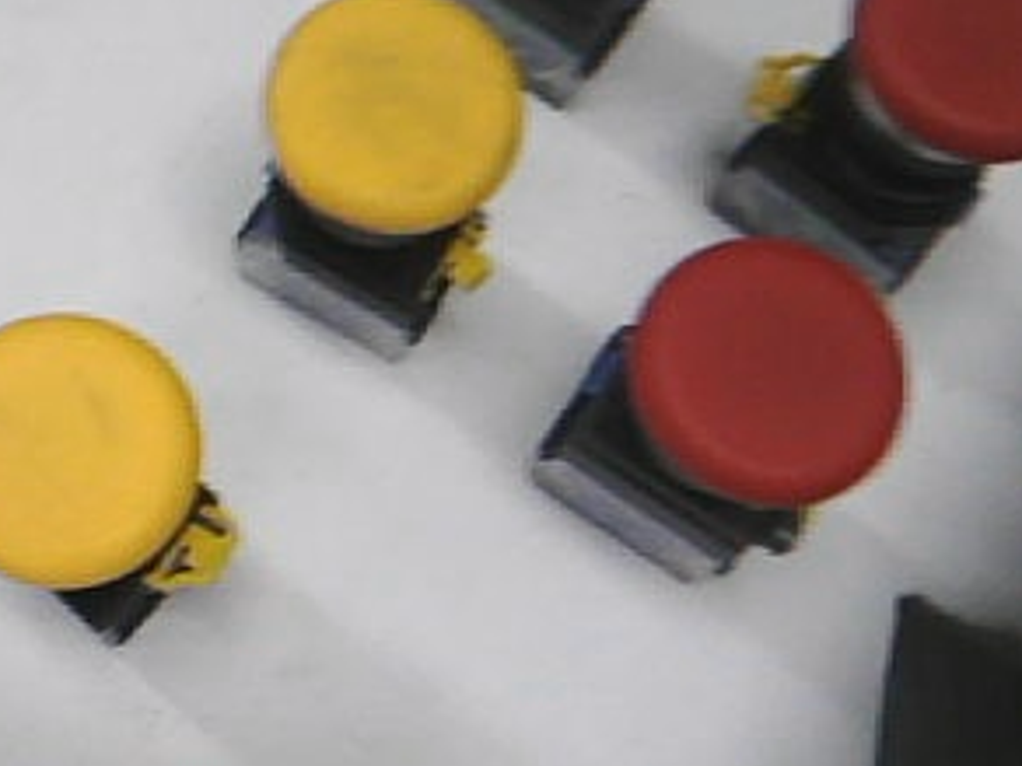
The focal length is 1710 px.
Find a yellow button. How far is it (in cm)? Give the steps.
Pixel: (393, 96)
Endpoints: (271, 113), (519, 113)
Size in the image = 519 − 271 = 248 px
Real size ≈ 3.6 cm
Depth = focal length × real size ÷ size in the image = 1710 × 3.6 ÷ 248 = 24.8 cm
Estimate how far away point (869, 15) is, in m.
0.255
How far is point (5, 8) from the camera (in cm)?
33.1
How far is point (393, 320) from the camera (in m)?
0.288
